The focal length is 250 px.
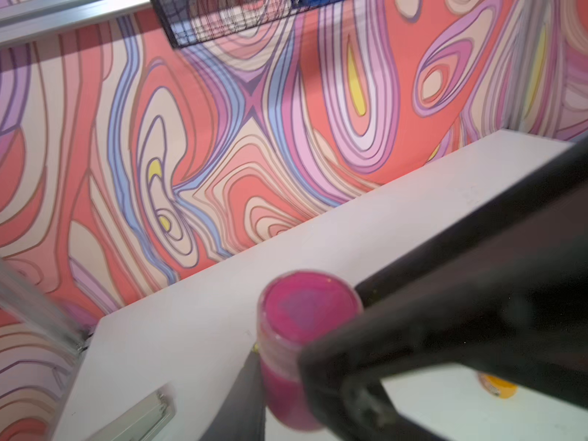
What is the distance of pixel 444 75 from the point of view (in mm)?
574

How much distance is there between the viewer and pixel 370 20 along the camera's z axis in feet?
1.561

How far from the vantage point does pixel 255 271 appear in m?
0.523

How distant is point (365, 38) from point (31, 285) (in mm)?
783

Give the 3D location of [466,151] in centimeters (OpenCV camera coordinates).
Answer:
(46.0, -17.3, 63.9)

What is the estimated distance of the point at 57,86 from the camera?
0.383m

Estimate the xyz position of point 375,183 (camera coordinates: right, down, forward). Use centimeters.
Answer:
(21.7, -9.2, 64.3)

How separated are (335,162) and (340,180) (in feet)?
0.153

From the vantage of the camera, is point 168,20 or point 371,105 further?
point 371,105

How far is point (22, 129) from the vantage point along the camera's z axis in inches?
15.44

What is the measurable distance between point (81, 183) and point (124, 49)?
0.226 metres

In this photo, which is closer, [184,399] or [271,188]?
[184,399]

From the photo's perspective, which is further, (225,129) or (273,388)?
(225,129)

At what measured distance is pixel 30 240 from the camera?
0.460m

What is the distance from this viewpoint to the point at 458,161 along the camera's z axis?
0.615m

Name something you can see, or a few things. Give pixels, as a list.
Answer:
- small pink paint jar [284, 381]

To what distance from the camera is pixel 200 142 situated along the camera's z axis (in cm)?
47.8

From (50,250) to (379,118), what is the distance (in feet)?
2.346
